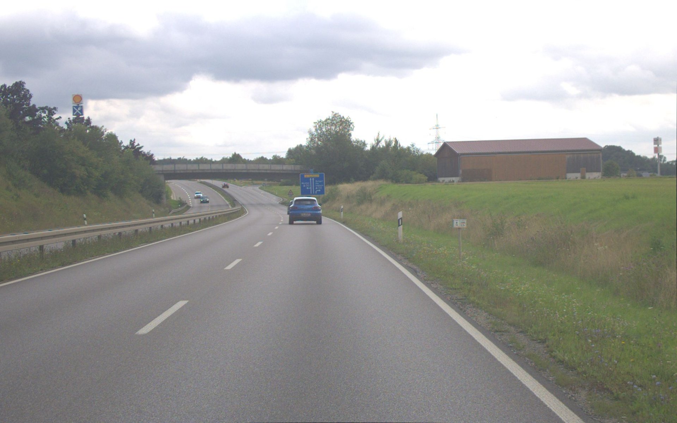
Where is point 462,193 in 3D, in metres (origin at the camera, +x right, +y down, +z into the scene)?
(7.64, -0.84, 73.30)

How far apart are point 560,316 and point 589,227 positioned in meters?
16.7

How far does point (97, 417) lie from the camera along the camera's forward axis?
8106mm

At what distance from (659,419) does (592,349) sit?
3446mm

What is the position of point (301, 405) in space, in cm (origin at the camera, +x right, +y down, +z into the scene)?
(-25, 144, 880)

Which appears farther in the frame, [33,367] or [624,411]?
[33,367]

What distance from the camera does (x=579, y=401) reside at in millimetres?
9082

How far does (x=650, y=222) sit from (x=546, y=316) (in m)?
13.3

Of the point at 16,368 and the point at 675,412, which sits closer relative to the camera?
the point at 675,412

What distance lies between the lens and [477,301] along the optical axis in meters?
17.2

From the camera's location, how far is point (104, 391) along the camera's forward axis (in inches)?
367

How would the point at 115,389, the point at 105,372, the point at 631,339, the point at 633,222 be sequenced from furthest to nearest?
1. the point at 633,222
2. the point at 631,339
3. the point at 105,372
4. the point at 115,389

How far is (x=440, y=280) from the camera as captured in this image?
21888 millimetres

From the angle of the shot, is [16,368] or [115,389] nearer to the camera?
[115,389]

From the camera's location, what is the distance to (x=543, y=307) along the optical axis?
16567mm

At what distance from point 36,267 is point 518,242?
593 inches

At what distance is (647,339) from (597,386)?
405 cm

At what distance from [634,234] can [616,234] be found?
0.95 meters

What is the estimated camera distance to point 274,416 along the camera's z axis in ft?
27.1

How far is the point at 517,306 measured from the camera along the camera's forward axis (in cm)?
1590

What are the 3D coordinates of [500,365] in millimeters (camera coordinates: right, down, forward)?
(1477, 1409, 10856)

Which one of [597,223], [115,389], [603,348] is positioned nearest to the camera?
[115,389]

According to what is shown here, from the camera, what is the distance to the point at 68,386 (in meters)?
9.62
